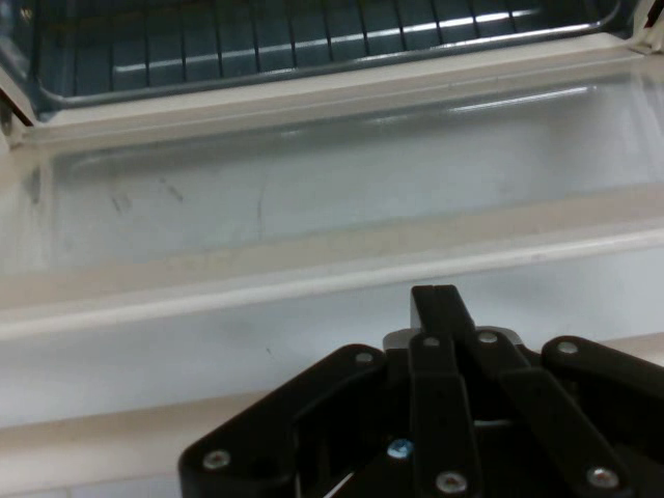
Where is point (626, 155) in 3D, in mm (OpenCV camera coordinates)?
(199, -63, 430)

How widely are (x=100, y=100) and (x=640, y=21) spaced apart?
0.348 metres

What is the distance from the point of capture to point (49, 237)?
43.0 centimetres

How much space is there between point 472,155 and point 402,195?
0.058 m

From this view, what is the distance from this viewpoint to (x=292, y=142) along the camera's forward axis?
449mm

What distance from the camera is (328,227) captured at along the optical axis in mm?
421

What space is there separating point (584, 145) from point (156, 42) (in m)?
0.308

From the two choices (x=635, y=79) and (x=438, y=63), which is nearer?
(x=438, y=63)

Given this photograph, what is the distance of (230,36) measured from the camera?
1.475 feet

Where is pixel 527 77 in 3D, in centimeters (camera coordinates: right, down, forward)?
(13.0, -11.4, 42.1)

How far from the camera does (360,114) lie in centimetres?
45.6

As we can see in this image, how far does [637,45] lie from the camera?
406mm

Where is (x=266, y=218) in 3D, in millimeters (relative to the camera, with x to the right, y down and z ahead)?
(-45, -20, 426)

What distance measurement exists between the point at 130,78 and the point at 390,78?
179mm

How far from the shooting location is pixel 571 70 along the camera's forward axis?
1.375 feet

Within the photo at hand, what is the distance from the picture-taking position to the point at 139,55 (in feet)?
1.455

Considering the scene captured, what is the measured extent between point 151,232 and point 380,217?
0.155m

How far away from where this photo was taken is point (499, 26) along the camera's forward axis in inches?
17.70

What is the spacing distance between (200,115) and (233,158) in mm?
48
